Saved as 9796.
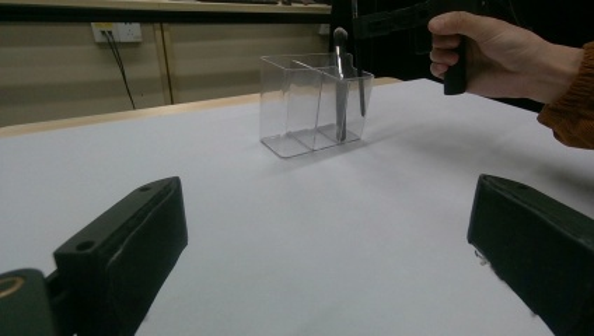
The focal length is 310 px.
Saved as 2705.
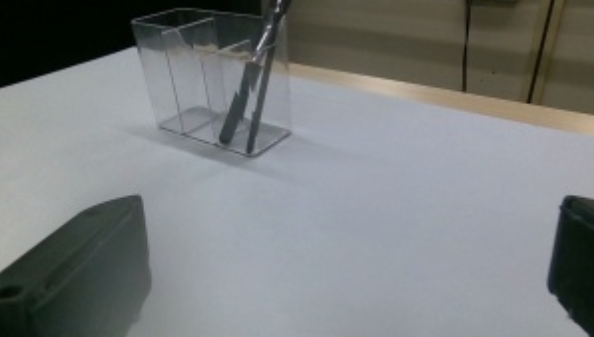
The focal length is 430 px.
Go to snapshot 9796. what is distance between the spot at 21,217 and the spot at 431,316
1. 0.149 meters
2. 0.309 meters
2
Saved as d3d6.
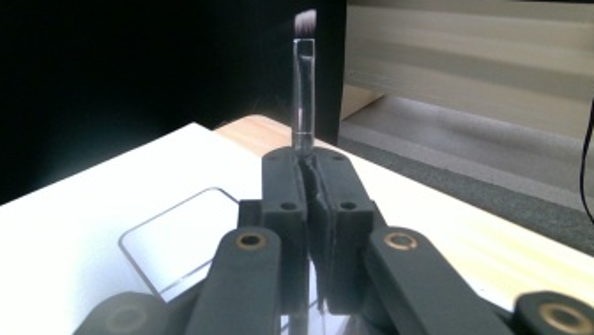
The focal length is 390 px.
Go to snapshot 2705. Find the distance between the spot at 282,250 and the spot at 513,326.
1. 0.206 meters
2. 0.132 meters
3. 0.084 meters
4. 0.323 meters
2
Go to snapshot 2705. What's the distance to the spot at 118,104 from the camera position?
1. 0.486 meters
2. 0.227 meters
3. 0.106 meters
1
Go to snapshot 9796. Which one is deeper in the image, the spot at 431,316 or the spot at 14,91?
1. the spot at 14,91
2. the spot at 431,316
1
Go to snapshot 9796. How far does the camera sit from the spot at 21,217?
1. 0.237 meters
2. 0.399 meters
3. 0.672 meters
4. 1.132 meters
1
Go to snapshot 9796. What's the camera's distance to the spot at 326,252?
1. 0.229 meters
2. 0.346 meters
1
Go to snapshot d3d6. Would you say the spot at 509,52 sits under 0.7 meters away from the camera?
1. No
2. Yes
1
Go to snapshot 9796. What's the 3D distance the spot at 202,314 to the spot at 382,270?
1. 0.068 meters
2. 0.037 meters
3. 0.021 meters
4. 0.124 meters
4
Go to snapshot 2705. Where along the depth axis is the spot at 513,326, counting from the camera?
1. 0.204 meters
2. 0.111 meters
1
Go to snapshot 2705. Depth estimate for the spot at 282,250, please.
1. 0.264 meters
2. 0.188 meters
1
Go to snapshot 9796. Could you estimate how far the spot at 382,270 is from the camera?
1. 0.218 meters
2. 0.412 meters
1
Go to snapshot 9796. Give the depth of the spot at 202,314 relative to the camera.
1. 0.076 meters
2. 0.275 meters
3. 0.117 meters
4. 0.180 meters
4
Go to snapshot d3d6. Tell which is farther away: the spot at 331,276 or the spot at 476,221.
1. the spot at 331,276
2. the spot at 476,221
2
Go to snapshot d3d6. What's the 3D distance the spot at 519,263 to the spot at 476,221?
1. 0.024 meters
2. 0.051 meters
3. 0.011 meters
2
